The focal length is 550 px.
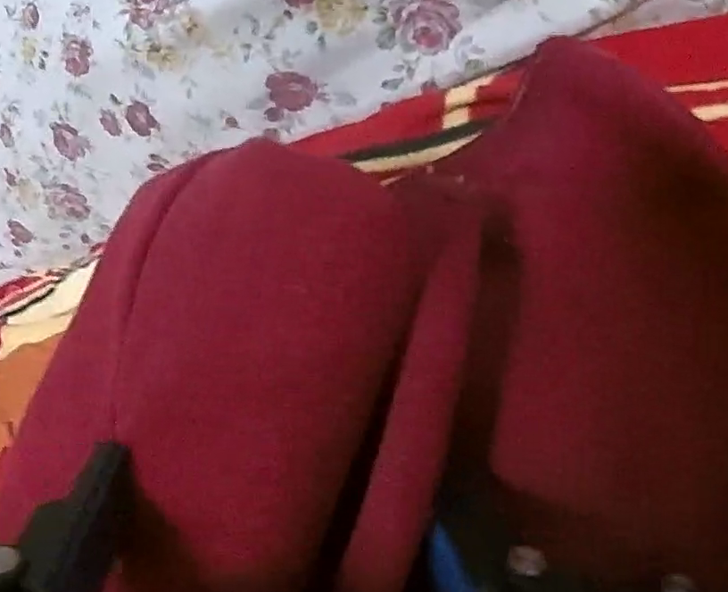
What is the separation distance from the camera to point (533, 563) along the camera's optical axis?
80mm

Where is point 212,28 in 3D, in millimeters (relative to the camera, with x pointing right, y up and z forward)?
(-68, 131, 236)

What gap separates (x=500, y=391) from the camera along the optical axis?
0.389ft

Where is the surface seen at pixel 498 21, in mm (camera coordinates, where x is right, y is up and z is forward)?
(63, 117, 212)

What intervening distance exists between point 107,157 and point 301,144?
131mm

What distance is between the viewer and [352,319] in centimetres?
10.6

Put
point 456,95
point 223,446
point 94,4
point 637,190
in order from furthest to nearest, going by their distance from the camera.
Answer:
point 94,4, point 456,95, point 637,190, point 223,446

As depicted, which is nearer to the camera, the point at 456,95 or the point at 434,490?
the point at 434,490

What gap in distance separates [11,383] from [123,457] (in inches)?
11.51

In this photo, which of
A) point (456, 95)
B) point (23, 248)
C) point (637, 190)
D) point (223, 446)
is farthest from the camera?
point (23, 248)

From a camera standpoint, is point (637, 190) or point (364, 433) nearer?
point (364, 433)

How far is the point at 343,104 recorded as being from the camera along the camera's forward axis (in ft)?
0.840

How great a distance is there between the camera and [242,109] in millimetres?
267

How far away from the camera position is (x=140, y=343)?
11.2 cm

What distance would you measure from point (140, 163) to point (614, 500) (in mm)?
299

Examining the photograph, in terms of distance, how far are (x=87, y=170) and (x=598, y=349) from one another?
318 millimetres

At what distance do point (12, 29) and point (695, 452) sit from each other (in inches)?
16.30

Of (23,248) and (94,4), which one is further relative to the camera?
(23,248)

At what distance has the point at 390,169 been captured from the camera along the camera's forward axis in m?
0.231

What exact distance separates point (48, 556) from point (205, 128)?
0.824 ft

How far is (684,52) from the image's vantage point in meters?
0.182

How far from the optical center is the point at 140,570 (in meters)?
0.092

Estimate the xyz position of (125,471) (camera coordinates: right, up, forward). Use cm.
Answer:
(-4.8, -3.6, 10.0)
